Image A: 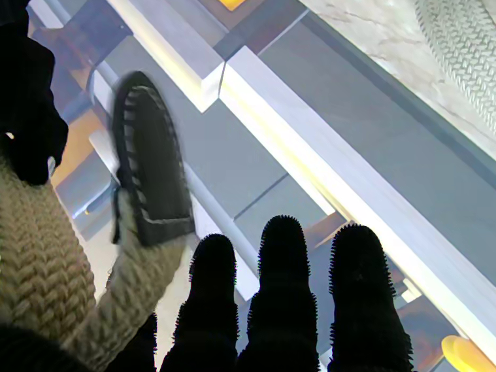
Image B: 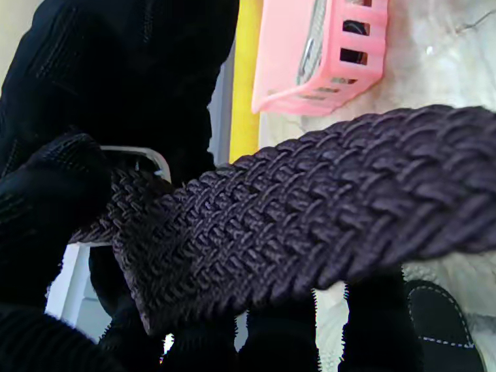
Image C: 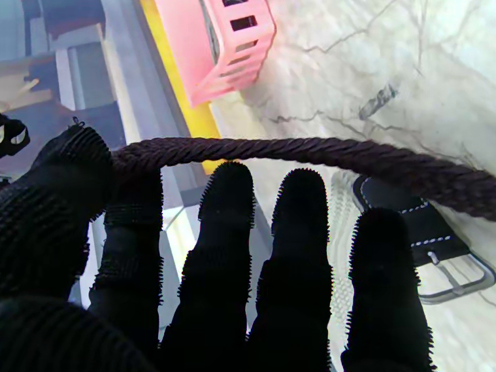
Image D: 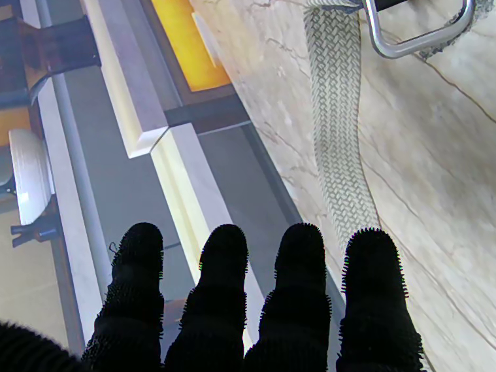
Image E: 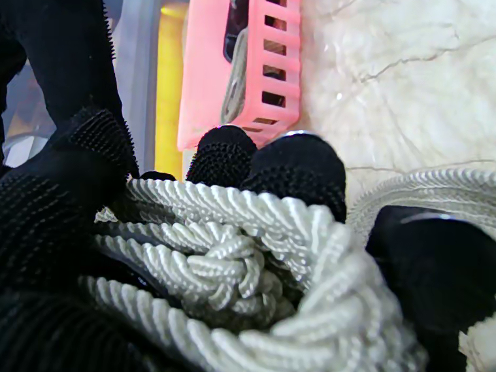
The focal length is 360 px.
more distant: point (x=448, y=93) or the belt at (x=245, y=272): Point (x=448, y=93)
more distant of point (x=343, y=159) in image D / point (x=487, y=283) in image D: Point (x=343, y=159) in image D
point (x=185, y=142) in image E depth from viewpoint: 0.37 metres
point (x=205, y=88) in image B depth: 0.18 metres
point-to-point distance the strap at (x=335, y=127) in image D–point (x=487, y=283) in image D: 0.12 metres
